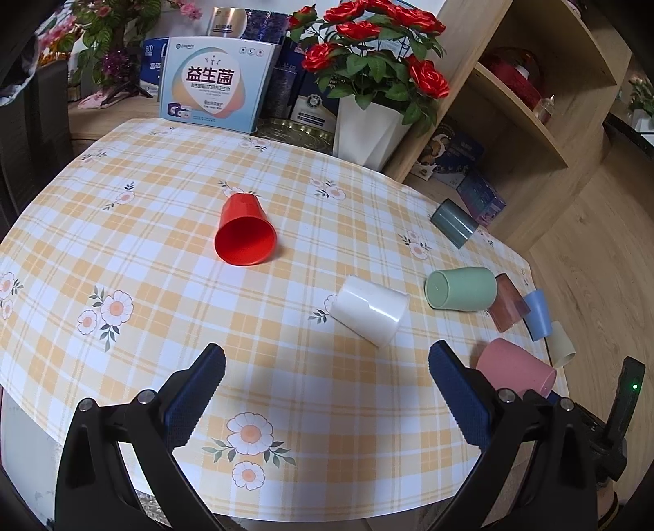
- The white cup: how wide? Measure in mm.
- Approx. 67 millimeters.
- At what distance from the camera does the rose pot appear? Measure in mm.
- Approx. 446 millimeters.
